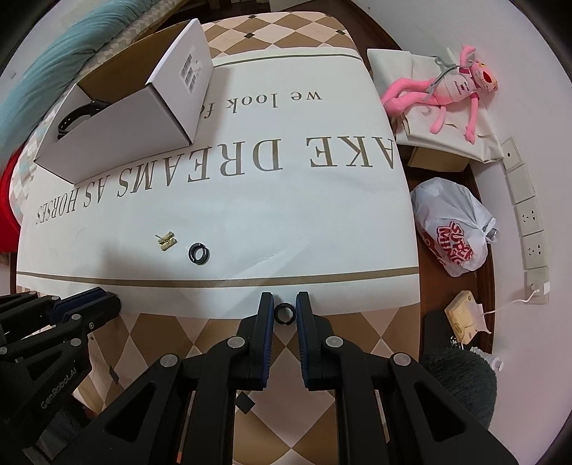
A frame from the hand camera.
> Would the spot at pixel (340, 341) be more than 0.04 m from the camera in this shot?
Yes.
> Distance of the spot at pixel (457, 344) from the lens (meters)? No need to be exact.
0.45 m.
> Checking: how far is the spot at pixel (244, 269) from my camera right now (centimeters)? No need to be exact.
13 cm.
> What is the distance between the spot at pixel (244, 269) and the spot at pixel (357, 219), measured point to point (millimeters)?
77 mm.
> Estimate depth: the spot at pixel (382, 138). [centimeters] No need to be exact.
14 cm.
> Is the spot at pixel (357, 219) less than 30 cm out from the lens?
Yes.
